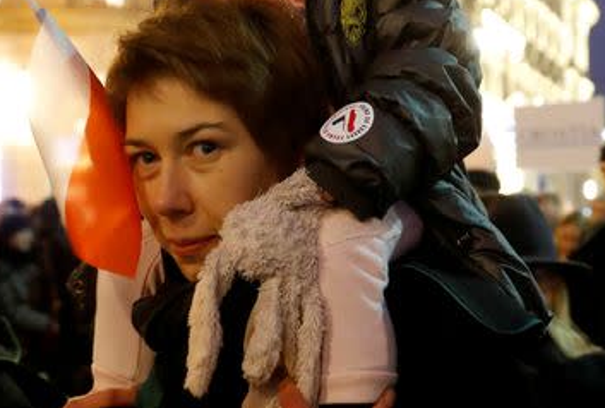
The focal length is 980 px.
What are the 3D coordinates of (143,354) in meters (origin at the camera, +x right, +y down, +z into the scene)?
(-0.30, 0.28, 1.90)

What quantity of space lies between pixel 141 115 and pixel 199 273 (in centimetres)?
31

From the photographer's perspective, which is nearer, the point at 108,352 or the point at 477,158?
the point at 108,352

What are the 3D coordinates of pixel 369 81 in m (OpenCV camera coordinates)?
(0.12, -0.22, 1.73)

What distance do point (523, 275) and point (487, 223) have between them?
119mm

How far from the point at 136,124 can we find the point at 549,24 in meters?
65.6

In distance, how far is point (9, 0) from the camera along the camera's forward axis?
24.4 meters

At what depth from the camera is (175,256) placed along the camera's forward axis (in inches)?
68.0

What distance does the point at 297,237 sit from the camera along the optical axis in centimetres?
150

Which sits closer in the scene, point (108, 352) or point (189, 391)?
point (189, 391)

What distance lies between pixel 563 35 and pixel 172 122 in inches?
2753

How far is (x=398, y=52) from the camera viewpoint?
180 centimetres

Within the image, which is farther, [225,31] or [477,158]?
[477,158]

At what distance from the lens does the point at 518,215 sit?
164 inches

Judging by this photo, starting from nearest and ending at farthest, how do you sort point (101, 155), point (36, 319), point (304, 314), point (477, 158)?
point (304, 314) < point (101, 155) < point (36, 319) < point (477, 158)

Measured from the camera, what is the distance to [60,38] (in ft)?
6.46

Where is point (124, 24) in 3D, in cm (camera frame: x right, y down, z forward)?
(-34, -34, 187)

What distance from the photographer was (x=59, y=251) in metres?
7.39

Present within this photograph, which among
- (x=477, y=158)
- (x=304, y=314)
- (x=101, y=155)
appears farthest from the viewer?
(x=477, y=158)

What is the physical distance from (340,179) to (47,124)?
671mm

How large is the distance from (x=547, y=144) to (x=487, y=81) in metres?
34.8

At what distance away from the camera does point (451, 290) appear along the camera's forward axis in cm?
155

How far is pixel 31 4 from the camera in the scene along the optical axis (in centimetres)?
203
